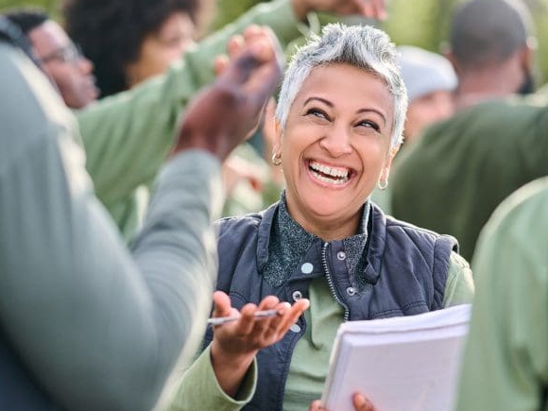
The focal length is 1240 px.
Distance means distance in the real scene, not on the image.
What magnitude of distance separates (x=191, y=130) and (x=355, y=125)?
4.01 feet

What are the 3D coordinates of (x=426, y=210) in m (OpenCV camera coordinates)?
(0.63, 0.02, 5.12)

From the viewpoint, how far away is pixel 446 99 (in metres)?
7.39

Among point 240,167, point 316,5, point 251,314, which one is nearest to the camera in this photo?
point 251,314

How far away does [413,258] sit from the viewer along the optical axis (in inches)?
120

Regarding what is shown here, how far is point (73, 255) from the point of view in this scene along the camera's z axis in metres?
1.77

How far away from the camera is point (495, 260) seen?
2.06m

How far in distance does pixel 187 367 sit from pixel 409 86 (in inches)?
174

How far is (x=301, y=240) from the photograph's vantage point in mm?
3102

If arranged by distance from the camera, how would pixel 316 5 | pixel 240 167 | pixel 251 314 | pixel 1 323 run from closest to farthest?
1. pixel 1 323
2. pixel 251 314
3. pixel 316 5
4. pixel 240 167

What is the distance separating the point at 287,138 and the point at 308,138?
0.07 m

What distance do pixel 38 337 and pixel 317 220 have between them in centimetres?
143

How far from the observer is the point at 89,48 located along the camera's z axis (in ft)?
19.1

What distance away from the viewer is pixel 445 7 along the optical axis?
2808 centimetres

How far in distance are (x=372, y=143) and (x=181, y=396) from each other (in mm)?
839

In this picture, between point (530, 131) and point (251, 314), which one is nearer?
point (251, 314)

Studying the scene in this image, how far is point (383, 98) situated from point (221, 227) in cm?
54

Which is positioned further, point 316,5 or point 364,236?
point 316,5

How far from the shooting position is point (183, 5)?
5822 mm

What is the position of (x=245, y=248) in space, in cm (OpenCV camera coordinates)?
(-7, 11, 310)

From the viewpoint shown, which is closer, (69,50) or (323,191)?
(323,191)

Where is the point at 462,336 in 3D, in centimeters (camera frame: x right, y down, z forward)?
(41, 28, 266)

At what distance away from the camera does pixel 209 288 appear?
6.64 feet
